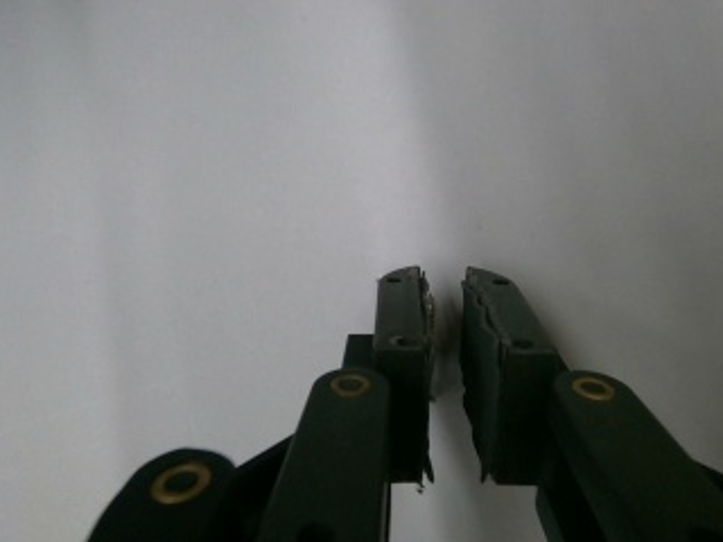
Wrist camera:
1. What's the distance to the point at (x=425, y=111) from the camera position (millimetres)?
Depth: 126mm.
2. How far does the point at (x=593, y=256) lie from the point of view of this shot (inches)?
Approximately 4.4in.
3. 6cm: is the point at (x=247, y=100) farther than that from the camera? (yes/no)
yes
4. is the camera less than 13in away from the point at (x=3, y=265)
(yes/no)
yes
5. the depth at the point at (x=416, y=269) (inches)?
4.5in or so.
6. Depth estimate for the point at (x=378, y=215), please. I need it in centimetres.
Close to 12.2cm.
